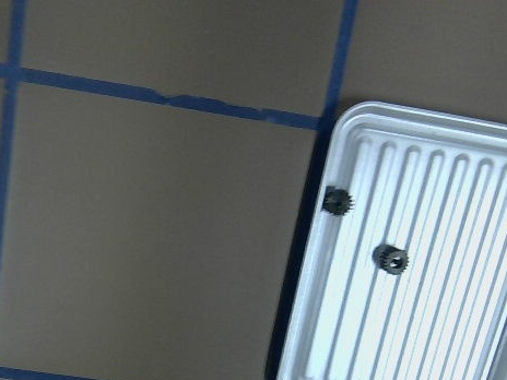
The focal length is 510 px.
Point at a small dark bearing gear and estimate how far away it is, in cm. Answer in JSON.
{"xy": [337, 199], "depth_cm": 39.3}
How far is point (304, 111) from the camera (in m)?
0.389
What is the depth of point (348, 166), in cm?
39.8
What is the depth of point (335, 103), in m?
0.388
